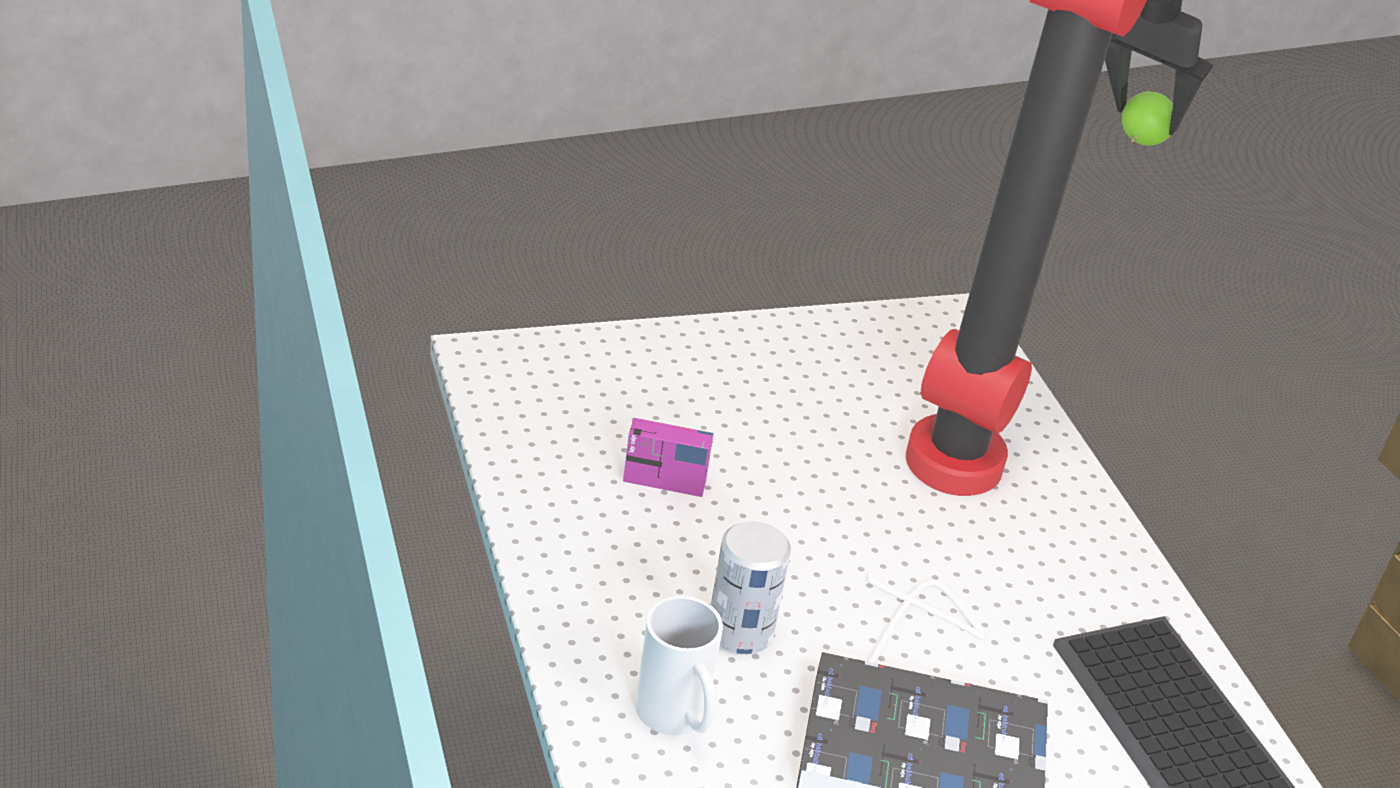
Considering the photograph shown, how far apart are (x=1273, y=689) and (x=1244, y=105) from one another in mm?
2190

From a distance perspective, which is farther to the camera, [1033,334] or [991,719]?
[1033,334]

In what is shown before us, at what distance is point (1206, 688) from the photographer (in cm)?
175.3

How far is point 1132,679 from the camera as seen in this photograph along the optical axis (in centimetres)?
175.4

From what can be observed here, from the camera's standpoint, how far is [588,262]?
12.667ft

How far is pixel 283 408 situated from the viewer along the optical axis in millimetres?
1702

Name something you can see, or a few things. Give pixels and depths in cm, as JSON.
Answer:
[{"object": "can", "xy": [750, 585], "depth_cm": 167.5}, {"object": "book", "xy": [918, 731], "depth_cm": 163.9}]

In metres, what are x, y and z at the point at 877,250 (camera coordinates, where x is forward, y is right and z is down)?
(4.032, 0.398, -0.322)

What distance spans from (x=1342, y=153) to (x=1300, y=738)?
214.3 cm

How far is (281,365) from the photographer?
1678 mm

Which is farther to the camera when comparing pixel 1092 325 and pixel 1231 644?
pixel 1092 325

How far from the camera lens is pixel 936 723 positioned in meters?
1.65

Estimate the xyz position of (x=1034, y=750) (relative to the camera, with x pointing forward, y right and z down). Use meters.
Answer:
(1.638, 0.305, 0.325)

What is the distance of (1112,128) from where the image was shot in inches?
181.69

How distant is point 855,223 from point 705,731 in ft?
8.60

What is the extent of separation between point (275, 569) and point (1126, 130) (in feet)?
3.66

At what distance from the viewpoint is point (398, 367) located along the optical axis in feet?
11.49

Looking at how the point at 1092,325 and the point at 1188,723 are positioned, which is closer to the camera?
the point at 1188,723
